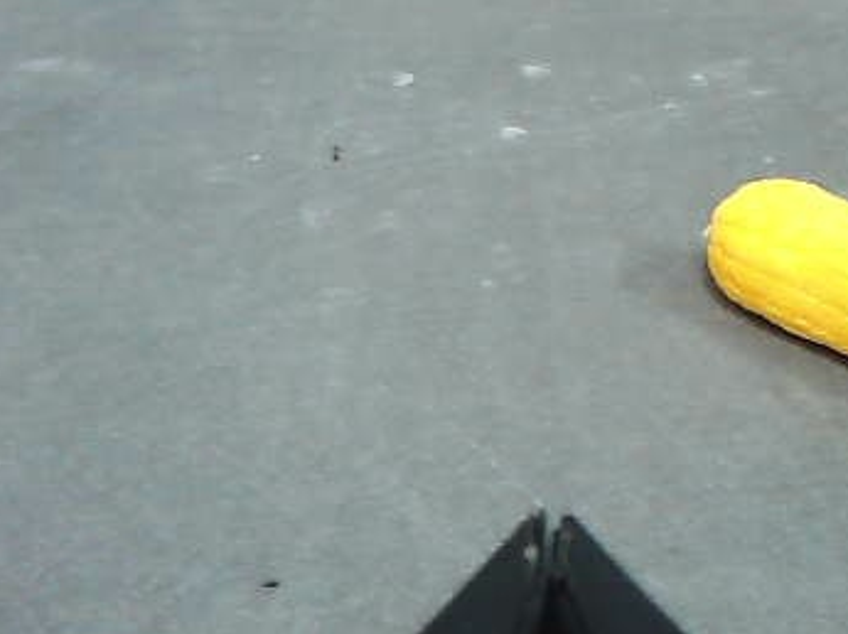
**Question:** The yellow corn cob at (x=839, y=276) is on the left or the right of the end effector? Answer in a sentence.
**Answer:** To line up with the yellow corn cob at (x=839, y=276), the gripper must shift right.

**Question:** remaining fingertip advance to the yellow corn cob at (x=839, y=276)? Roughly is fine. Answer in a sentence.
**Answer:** Along where the gripper points, the separation between its tips and the yellow corn cob at (x=839, y=276) is 20 centimeters.

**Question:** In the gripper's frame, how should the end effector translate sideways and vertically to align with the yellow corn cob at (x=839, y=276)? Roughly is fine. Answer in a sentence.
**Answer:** Aligning the claw with the yellow corn cob at (x=839, y=276) in gripper coordinates takes 9 centimeters to the right and 3 centimeters down.

